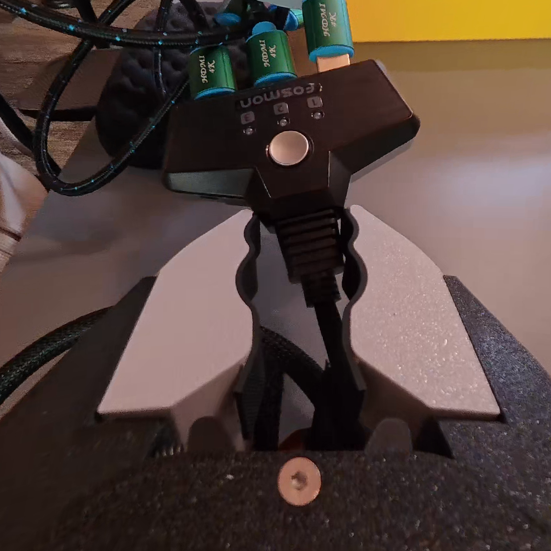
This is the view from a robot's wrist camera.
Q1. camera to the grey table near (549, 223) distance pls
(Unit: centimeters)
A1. That's 20 cm.

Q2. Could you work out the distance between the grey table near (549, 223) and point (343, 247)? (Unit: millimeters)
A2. Approximately 156 mm.

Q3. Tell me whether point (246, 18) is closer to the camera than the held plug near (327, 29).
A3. no

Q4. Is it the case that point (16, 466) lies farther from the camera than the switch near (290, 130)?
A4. no

